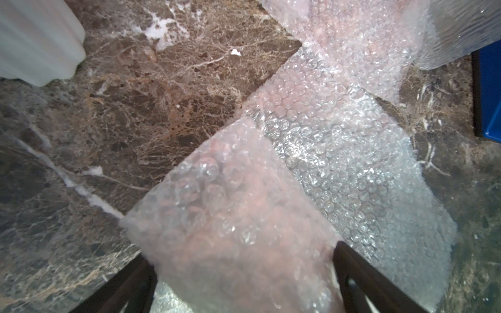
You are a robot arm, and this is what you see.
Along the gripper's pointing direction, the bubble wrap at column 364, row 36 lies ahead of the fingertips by 18 centimetres.
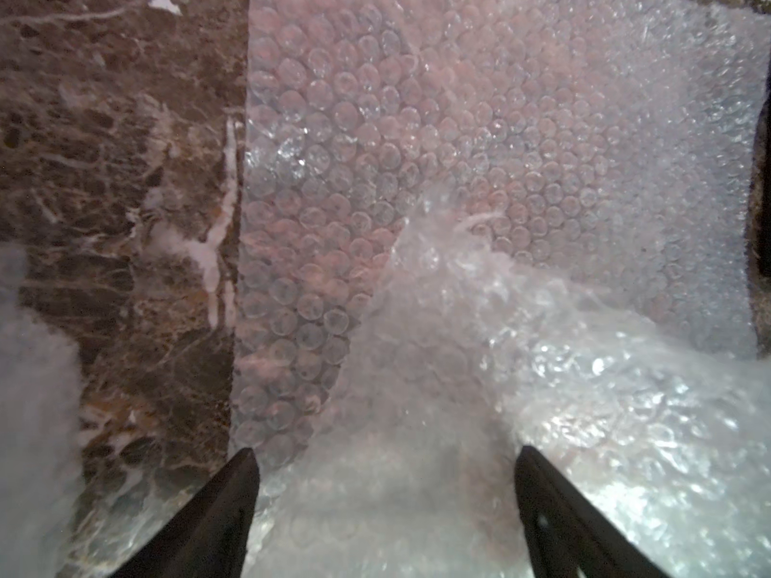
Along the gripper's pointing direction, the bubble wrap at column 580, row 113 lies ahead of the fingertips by 12 centimetres.
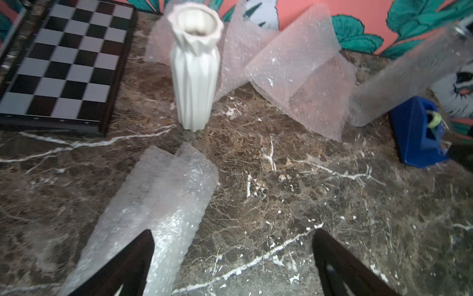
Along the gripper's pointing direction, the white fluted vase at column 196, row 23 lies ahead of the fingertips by 15 centimetres.
